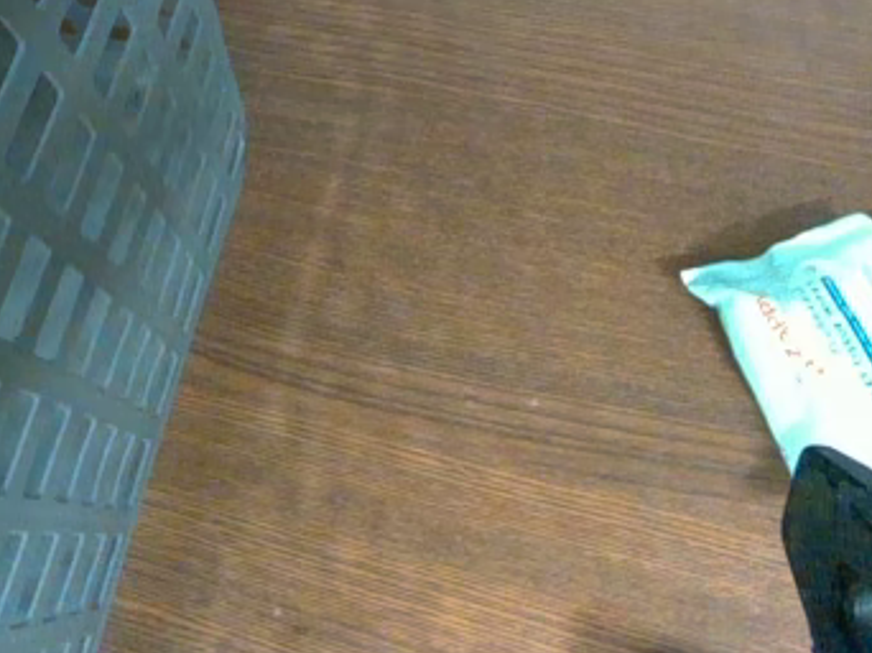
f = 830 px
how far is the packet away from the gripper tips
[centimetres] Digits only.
30.3
